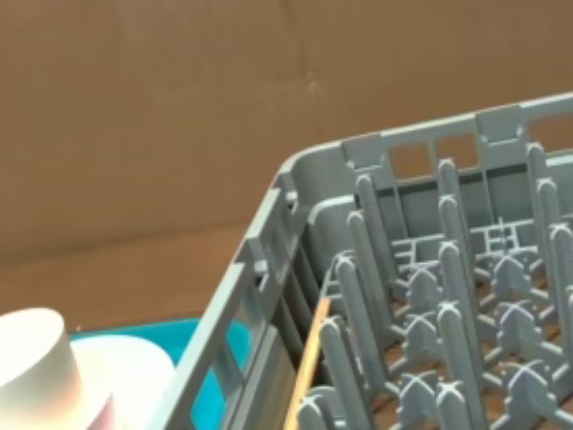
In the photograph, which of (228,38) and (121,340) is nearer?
(121,340)

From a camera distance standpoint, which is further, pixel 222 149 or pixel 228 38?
pixel 222 149

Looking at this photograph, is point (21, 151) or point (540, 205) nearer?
point (540, 205)

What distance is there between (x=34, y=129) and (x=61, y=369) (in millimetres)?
389

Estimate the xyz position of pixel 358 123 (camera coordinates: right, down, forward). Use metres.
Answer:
(0.064, -0.081, 0.598)

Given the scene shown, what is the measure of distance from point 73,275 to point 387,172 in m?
0.360

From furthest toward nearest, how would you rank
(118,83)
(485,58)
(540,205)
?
(118,83) > (485,58) > (540,205)

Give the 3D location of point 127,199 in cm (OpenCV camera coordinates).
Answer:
(-16.1, -1.5, 68.6)

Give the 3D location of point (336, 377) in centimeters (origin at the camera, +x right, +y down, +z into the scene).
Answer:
(2.3, 7.5, 30.9)

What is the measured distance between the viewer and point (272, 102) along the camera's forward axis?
60.7 cm

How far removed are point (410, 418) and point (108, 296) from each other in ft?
1.182

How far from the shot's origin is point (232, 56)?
1.955 ft

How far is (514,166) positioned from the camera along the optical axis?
1.489 ft

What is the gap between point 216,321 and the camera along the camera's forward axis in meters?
0.305

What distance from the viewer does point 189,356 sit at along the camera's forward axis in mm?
286

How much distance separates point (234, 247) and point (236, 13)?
206mm

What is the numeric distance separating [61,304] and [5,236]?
0.552 ft

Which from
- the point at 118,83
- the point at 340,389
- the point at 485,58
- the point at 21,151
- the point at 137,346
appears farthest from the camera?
the point at 21,151

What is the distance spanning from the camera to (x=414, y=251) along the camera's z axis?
0.477 metres

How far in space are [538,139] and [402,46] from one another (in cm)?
14.6

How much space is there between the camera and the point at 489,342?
1.247 feet

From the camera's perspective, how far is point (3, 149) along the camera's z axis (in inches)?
27.26

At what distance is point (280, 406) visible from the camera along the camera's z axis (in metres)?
0.348
